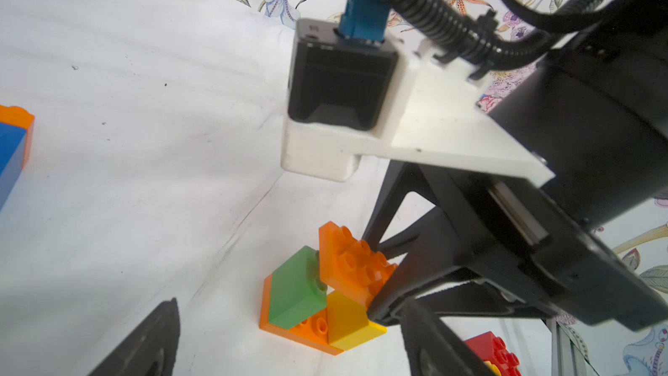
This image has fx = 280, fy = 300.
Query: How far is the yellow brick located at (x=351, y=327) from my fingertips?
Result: 9.5 cm
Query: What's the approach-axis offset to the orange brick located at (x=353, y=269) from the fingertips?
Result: 4.0 cm
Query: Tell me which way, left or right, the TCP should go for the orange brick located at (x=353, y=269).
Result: Right
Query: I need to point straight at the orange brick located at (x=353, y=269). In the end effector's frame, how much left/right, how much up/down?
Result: Right 3.0 cm, down 2.2 cm
